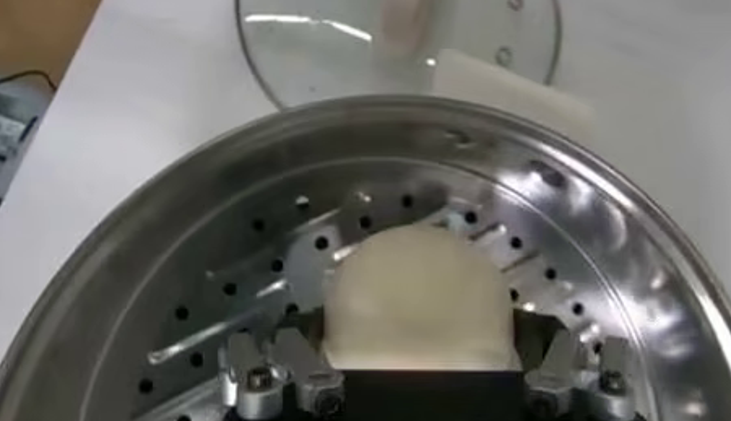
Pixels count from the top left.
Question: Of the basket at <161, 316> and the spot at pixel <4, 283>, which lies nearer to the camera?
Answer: The closer one is the basket at <161, 316>.

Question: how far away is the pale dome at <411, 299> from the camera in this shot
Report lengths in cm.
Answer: Looks like 22.4 centimeters.

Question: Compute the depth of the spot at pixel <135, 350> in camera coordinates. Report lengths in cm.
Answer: It's 25.2 centimeters away.

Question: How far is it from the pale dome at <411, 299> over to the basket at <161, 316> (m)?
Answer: Looks like 0.120 meters.

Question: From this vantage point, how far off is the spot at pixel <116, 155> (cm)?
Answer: Maybe 41.5 centimeters.

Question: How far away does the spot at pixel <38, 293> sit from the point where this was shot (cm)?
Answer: Close to 39.4 centimeters.

